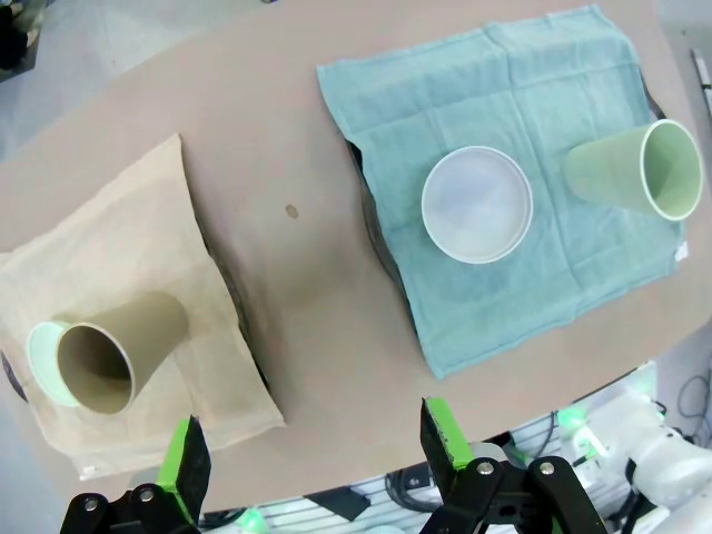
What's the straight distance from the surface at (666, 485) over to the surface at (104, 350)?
~75.8 centimetres
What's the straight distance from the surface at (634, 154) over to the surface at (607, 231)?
~17.7 centimetres
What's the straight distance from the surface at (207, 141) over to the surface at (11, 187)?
~31.9 centimetres
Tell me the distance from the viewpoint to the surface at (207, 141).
~41.5 centimetres
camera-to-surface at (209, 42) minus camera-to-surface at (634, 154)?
~12.8 centimetres
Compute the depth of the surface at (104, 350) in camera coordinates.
~36.1 centimetres
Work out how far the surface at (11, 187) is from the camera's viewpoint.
~42.0 centimetres
